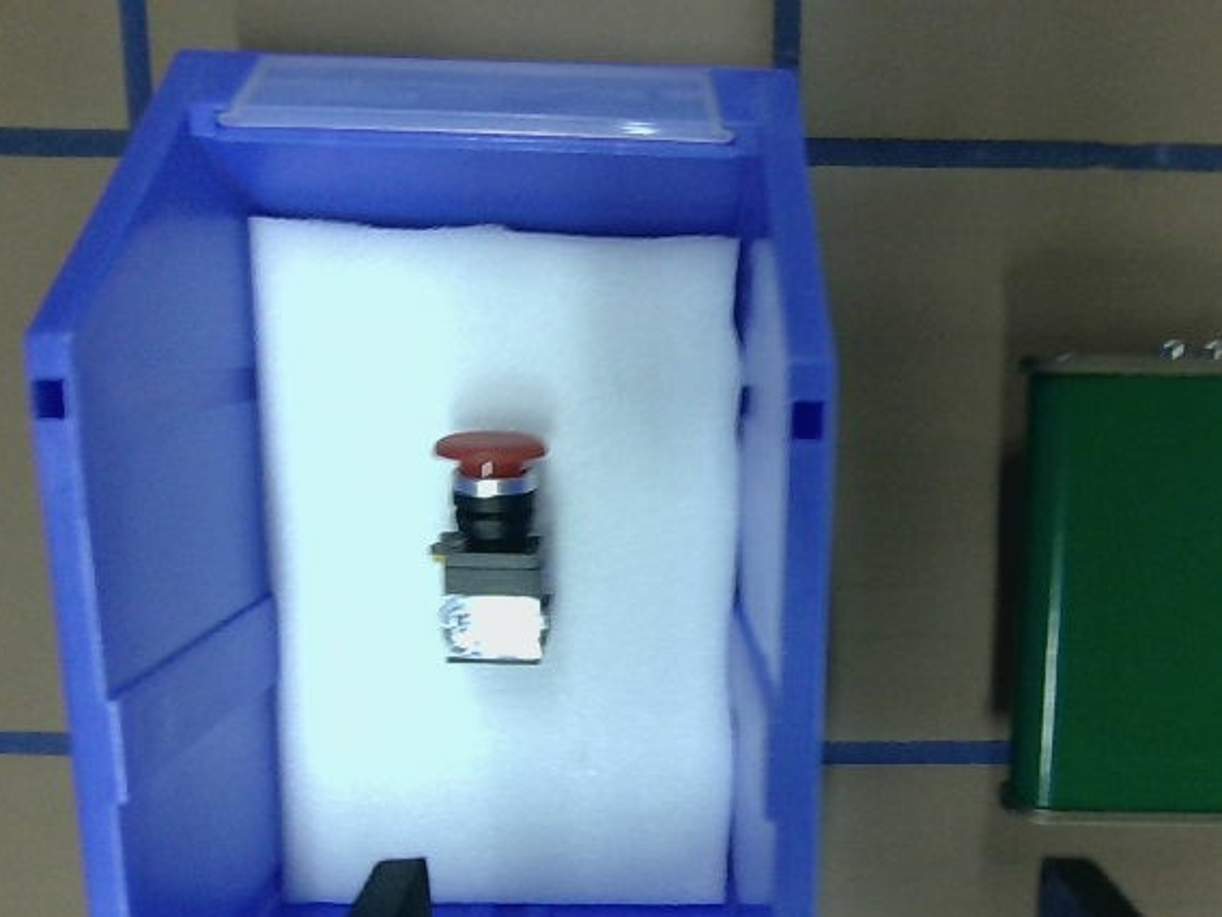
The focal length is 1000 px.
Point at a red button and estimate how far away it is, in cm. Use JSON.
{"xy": [485, 453], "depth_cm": 32.6}
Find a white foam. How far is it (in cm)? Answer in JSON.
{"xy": [571, 776], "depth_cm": 37.9}
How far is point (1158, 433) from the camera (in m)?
0.32
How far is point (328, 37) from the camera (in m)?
0.36
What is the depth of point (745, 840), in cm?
33.7
